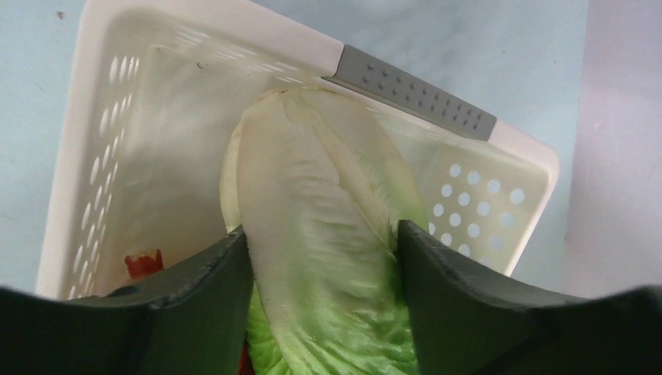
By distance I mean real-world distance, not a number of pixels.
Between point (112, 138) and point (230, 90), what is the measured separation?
6.8cm

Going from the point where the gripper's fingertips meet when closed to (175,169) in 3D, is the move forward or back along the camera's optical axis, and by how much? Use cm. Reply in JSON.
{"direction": "forward", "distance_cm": 2.3}

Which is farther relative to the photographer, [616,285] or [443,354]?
[616,285]

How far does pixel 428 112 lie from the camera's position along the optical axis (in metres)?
0.129

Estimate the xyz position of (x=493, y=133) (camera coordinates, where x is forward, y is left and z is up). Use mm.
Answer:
(146, -70, 24)

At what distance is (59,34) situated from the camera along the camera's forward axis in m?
0.138

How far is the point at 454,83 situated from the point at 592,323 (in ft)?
0.711

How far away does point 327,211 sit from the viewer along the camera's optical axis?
0.402 feet

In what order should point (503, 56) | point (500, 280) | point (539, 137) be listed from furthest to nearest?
point (539, 137) → point (503, 56) → point (500, 280)

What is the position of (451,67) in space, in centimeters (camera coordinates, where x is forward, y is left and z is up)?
(22.8, -8.0, 8.2)

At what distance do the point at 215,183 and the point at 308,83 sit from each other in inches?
3.29

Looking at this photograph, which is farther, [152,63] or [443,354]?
[152,63]

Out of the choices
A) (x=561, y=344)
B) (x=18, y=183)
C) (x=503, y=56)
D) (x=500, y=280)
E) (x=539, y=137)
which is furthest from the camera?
(x=539, y=137)

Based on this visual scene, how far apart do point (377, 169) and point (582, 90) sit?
274mm

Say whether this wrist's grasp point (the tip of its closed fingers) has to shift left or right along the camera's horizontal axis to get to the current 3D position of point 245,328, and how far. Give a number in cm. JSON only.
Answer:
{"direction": "left", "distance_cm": 3.1}

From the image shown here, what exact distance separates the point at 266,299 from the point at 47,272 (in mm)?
67

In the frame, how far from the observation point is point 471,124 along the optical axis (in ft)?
0.451

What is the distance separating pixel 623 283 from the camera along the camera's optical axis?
346 mm

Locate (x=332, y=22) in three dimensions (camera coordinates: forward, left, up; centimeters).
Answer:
(18.3, 0.1, 9.1)

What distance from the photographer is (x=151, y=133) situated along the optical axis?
0.533 feet

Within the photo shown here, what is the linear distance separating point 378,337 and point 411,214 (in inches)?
1.99

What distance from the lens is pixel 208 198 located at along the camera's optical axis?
0.185m

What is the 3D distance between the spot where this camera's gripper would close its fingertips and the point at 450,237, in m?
0.107

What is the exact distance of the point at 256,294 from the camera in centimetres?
13.2

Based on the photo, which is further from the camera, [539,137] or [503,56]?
[539,137]

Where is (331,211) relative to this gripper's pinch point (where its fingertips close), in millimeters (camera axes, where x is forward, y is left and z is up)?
(-27, -1, 11)

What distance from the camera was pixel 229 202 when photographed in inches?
5.28
